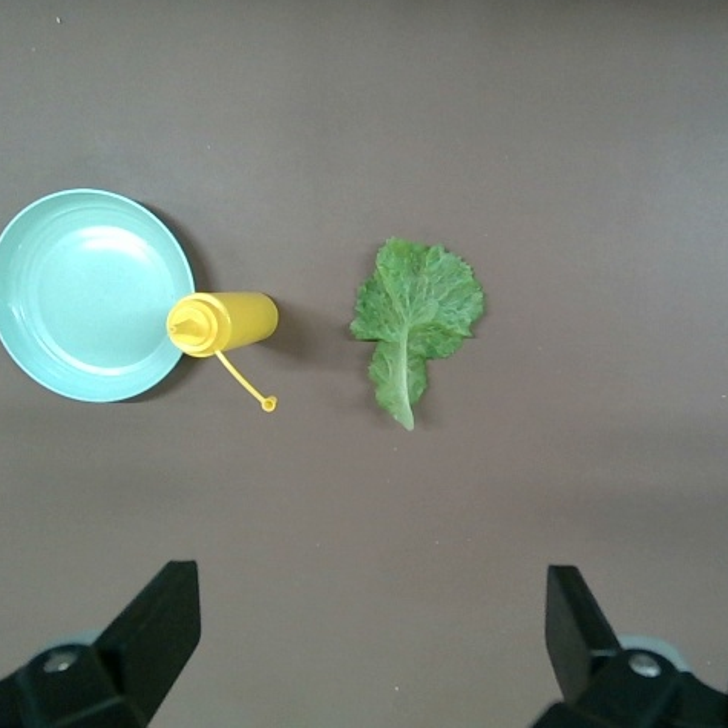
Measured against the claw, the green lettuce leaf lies right.
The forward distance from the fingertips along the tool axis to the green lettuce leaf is 394 millimetres.
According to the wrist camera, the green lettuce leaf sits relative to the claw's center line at 67 millimetres up.
